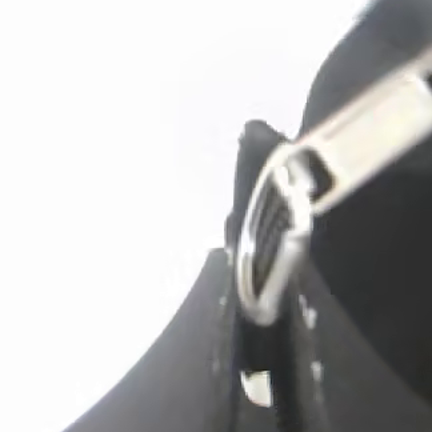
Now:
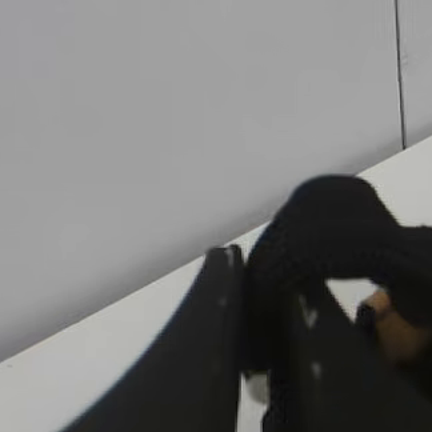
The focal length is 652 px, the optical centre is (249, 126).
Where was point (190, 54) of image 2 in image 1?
out of view
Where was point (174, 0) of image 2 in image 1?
out of view
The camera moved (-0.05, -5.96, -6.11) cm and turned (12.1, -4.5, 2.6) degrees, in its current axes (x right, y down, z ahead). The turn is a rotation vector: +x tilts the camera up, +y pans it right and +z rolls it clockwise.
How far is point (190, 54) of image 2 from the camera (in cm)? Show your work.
Same point in image 1: out of view, so can't triangulate
Depth ≈ 55.7 cm
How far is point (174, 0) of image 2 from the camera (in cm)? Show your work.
Same point in image 1: out of view, so can't triangulate
Depth ≈ 53.1 cm
